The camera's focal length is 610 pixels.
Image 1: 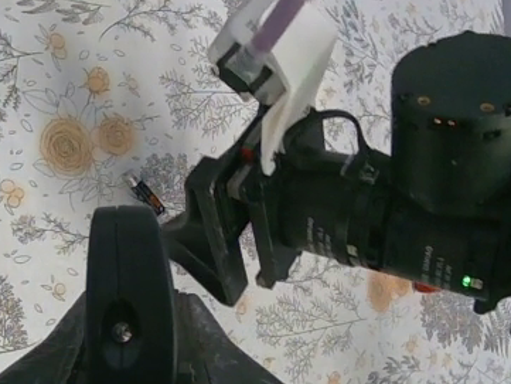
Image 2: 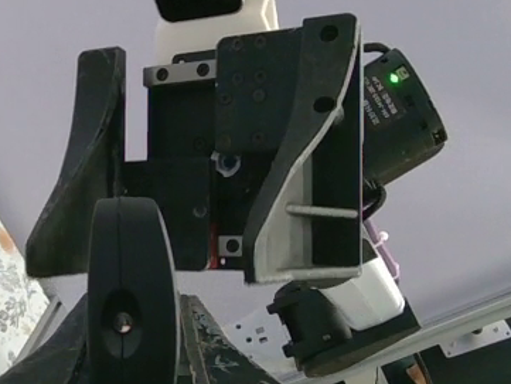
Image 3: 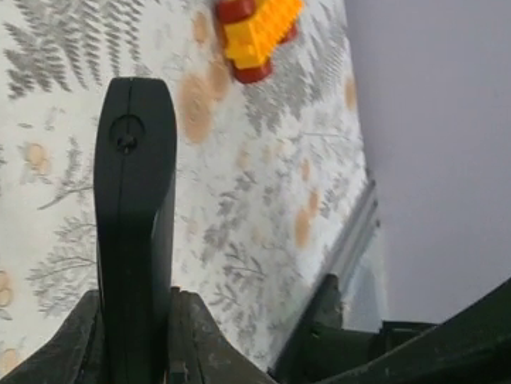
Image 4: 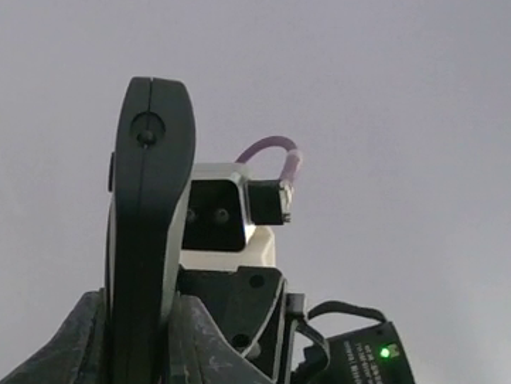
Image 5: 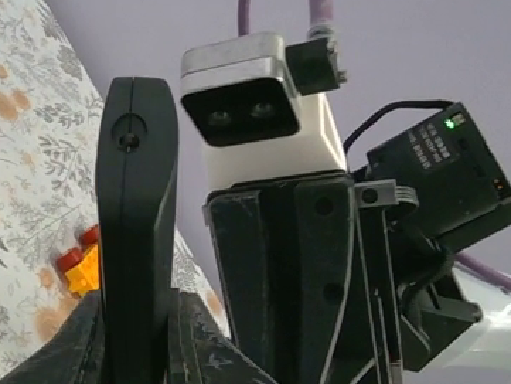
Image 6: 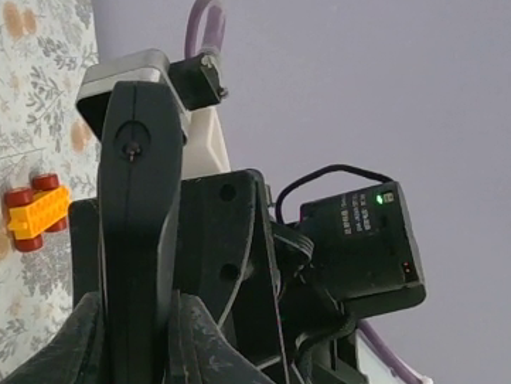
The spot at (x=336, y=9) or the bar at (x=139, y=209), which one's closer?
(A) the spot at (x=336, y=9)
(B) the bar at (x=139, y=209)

B

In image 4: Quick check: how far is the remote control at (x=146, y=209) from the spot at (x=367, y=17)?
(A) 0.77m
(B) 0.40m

A

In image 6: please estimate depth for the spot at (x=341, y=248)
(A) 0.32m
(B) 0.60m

A

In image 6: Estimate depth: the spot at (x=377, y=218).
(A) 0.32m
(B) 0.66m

A

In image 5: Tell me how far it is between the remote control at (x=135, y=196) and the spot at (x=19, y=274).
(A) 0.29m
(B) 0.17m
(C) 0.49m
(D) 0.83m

C

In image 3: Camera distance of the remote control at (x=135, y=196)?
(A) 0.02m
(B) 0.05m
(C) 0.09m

C

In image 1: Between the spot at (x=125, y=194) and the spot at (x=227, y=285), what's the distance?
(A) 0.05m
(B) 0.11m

B

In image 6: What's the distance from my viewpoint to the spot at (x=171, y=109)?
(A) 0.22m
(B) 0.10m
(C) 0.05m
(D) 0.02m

B

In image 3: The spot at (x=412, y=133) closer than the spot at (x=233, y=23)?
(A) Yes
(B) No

B

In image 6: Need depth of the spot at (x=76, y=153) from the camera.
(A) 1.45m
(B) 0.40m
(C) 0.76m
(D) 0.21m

C

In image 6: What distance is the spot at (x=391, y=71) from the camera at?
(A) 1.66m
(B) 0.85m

B

